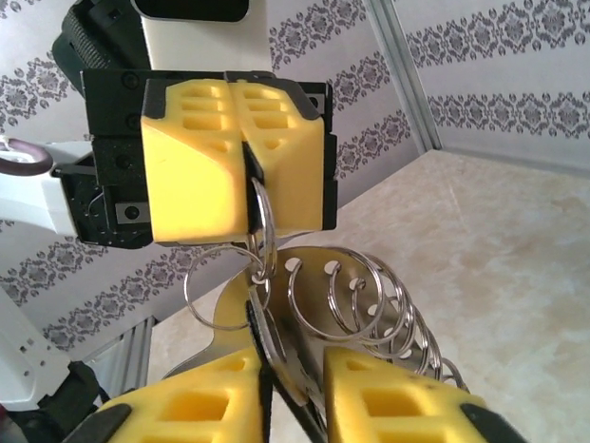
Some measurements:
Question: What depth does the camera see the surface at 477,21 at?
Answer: Approx. 576 millimeters

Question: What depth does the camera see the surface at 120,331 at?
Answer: Approx. 787 millimeters

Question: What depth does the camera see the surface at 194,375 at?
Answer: Approx. 74 millimeters

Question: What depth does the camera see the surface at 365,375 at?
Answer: Approx. 73 millimeters

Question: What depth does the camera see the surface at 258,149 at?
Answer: Approx. 90 millimeters

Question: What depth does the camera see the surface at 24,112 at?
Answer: Approx. 633 millimeters

